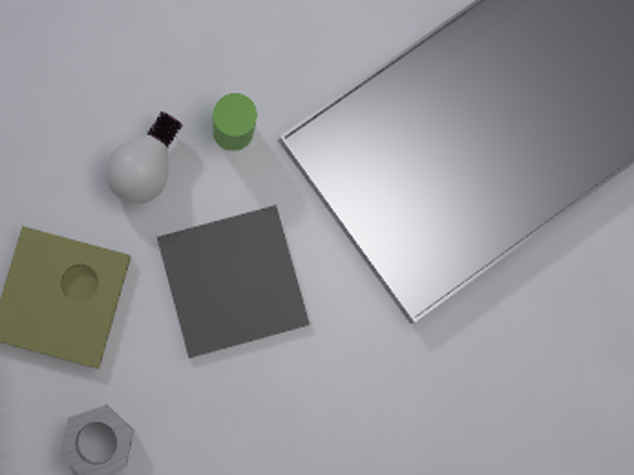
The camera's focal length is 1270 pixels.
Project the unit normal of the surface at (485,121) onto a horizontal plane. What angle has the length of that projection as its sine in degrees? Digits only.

0

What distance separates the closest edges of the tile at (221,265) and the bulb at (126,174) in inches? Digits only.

0.9

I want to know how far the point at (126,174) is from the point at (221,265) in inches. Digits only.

3.2

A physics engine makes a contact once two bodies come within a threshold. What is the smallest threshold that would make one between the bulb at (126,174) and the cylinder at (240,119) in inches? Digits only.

0.7

